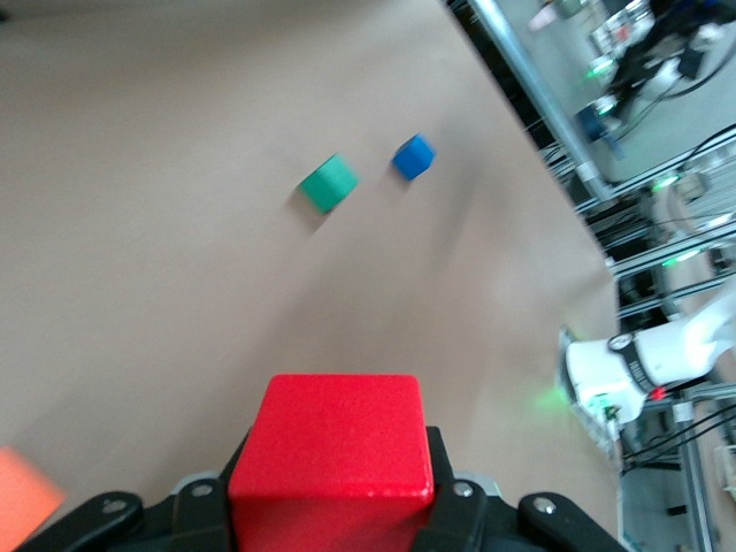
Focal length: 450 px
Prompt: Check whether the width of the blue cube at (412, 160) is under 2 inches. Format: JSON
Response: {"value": false}

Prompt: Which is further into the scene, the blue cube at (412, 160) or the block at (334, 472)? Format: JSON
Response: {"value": "blue cube"}

